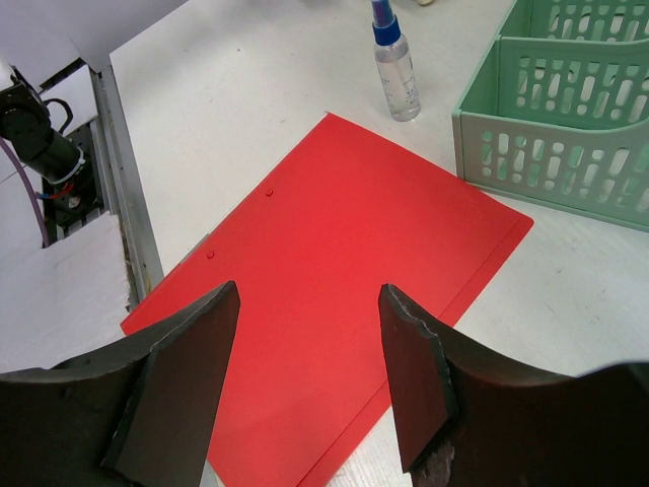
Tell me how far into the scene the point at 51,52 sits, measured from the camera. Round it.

74 centimeters

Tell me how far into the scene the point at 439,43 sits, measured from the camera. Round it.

46 centimeters

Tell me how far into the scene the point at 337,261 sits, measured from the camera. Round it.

36 centimeters

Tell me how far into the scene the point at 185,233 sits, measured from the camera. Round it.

45 centimeters

